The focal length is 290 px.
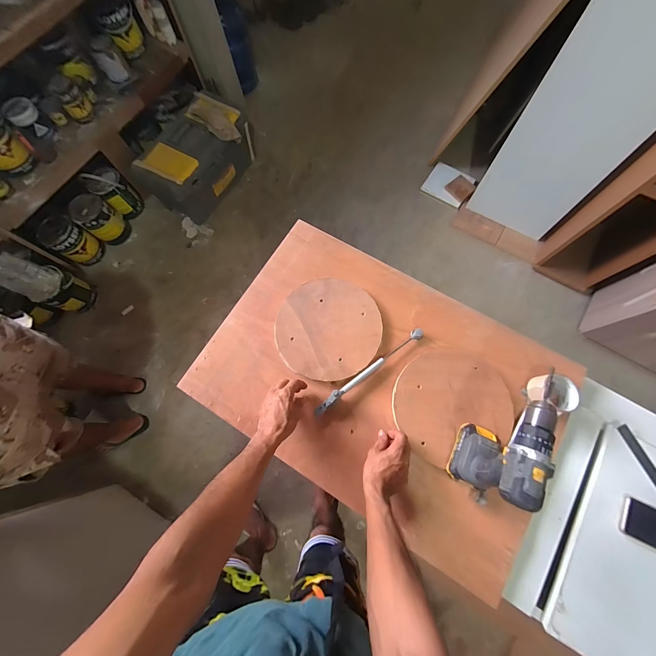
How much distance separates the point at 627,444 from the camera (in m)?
0.639

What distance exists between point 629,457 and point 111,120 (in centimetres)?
204.9

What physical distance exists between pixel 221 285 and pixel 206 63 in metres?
1.085

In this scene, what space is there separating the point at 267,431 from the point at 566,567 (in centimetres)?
66.7

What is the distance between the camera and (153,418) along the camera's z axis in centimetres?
127.2

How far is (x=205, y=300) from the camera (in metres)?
1.386

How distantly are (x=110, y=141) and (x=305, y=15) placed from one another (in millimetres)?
1417

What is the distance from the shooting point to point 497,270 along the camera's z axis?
4.572 ft

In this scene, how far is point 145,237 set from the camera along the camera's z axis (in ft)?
4.817

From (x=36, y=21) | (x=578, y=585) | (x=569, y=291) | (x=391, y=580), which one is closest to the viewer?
(x=391, y=580)

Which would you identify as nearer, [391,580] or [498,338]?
[391,580]

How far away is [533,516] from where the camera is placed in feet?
1.967

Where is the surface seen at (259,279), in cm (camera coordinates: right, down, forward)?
(-18.0, -12.7, 76.8)

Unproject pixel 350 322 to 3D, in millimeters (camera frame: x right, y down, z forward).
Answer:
(56, -13, 719)

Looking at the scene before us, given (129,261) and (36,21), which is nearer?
(36,21)

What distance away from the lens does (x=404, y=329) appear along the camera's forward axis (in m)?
0.725

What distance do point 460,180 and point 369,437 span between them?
4.690 feet

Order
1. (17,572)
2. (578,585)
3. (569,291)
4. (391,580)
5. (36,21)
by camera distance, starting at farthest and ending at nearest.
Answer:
(569,291), (36,21), (17,572), (578,585), (391,580)

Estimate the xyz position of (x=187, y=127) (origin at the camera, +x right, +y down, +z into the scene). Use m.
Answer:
(-0.612, -0.874, 1.273)

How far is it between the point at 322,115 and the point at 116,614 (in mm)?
2041

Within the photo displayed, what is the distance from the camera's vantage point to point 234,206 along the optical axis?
59.32 inches

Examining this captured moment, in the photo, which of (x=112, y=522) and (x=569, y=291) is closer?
(x=112, y=522)

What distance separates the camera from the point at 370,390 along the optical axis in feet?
2.233
